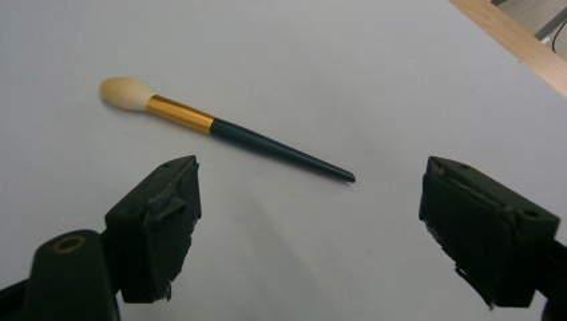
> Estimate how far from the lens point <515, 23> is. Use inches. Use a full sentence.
The depth of point <515, 23> is 14.8 in.
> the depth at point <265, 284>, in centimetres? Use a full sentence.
Point <265, 284> appears at a camera distance of 16.9 cm.
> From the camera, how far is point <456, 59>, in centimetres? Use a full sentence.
From the viewpoint of this photo, point <456, 59> is 28.8 cm away.
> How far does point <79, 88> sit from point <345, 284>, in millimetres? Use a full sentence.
Measured point to point, point <345, 284> and point <79, 88> are 225 mm apart.
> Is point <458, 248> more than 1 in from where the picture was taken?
Yes.
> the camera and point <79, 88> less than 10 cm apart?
No.
